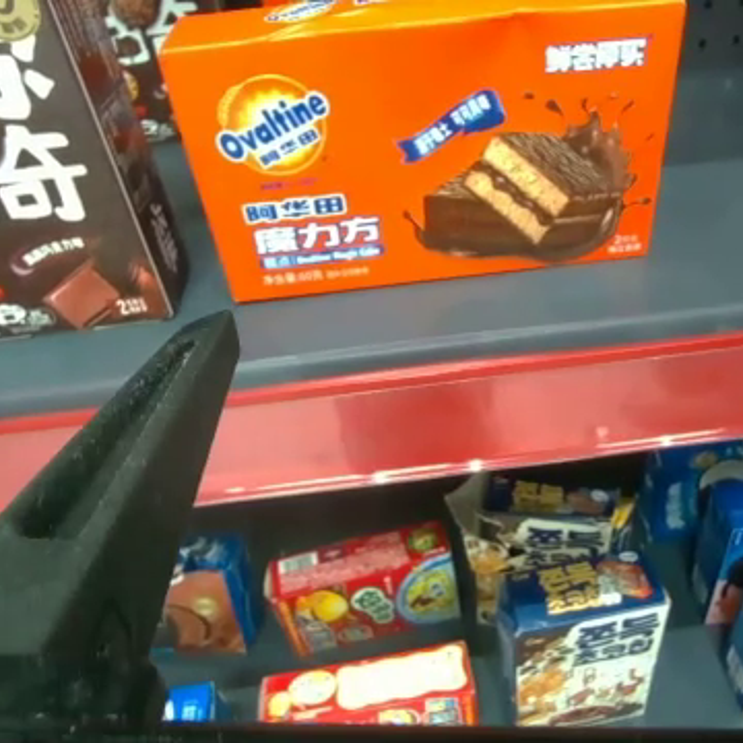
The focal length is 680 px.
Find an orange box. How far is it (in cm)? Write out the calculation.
Location: (426, 135)
Opposite edges: (191, 161), (669, 105)
Size in the image = √((669 - 191)² + (161 - 105)²) = 481 px
Real size ≈ 17.3 cm
Distance from the camera = focal length · real size / size in the image = 680 · 17.3 / 481 = 24.5 cm
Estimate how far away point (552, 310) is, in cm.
26.5
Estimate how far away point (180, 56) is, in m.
0.215
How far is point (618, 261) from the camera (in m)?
0.292
